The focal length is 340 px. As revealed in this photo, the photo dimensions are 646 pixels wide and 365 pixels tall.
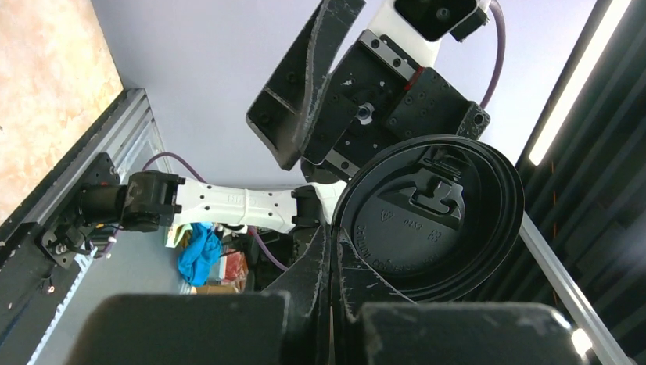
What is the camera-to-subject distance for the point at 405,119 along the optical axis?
241mm

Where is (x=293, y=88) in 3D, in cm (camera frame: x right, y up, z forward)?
(-1.8, 5.9, 21.3)

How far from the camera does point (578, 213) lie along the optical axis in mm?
2296

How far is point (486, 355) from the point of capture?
0.095 ft

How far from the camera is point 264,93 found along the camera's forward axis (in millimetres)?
213

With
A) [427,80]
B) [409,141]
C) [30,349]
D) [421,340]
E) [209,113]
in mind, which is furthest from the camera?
[209,113]

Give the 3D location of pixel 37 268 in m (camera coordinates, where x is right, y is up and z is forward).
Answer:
(-0.371, -0.112, 0.442)

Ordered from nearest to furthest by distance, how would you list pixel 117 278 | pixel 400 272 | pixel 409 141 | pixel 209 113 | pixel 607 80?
pixel 409 141 < pixel 400 272 < pixel 117 278 < pixel 209 113 < pixel 607 80

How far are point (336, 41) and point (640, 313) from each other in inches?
107.35

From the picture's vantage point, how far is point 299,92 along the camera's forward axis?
213mm

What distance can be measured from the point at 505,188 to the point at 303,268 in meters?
0.110

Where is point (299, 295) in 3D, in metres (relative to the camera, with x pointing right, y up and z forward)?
(-0.005, -0.024, 0.073)

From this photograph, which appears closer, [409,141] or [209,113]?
[409,141]

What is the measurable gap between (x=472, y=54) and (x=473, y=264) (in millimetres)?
653

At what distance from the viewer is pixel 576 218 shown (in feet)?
7.575

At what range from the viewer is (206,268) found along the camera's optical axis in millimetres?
1020

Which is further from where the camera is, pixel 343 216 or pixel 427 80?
pixel 427 80

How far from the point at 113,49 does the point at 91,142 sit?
243 mm

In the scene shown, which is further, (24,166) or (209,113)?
(209,113)

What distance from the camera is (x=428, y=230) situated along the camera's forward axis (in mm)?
168

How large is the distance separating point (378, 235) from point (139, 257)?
2.300 ft

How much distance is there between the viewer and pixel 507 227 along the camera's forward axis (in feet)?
0.523

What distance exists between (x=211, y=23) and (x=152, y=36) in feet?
0.411
